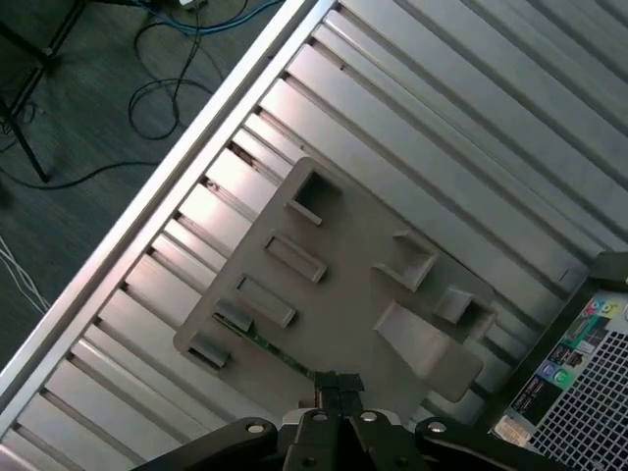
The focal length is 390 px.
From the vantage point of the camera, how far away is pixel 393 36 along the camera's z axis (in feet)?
1.152

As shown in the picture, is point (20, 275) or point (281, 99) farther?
point (20, 275)

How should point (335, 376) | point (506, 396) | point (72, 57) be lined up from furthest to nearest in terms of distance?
point (72, 57), point (506, 396), point (335, 376)

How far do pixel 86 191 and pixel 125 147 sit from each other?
0.576 feet

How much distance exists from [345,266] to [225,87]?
19.3 cm

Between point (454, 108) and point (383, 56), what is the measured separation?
0.265 ft

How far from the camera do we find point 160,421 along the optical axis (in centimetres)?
35.1

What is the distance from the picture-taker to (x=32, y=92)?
1.145 meters

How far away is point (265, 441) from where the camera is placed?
10.7 cm

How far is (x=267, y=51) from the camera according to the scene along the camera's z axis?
34.7 cm

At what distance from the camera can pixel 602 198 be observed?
359 millimetres

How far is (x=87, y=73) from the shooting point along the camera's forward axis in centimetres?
114.6

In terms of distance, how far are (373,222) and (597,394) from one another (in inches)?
8.36

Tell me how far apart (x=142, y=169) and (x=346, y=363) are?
1.030 metres

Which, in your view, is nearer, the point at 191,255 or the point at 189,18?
the point at 191,255

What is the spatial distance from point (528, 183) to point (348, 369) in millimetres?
238

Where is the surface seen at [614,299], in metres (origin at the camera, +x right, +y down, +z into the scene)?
(0.252, 0.049, 0.321)

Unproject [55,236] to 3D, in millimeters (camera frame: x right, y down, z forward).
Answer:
(-773, -13, 1159)

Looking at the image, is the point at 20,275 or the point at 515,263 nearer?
the point at 515,263

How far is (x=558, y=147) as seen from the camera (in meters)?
0.357

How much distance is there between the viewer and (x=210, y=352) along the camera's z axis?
0.323m

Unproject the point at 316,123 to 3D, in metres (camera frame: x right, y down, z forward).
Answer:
(0.004, -0.107, 0.351)

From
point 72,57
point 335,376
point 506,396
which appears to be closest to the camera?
point 335,376
